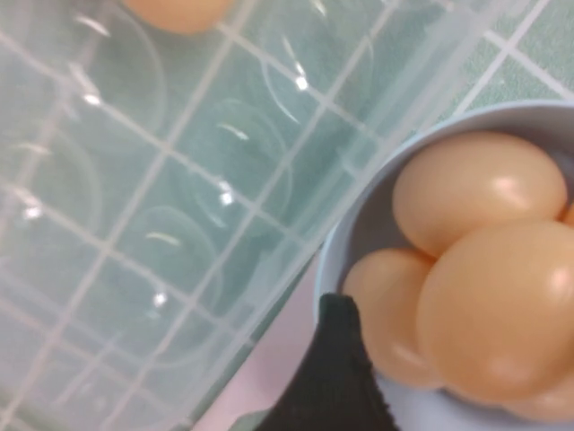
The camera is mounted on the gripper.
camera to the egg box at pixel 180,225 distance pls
It's 21.4 cm away.
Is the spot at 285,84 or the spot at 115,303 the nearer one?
That would be the spot at 285,84.
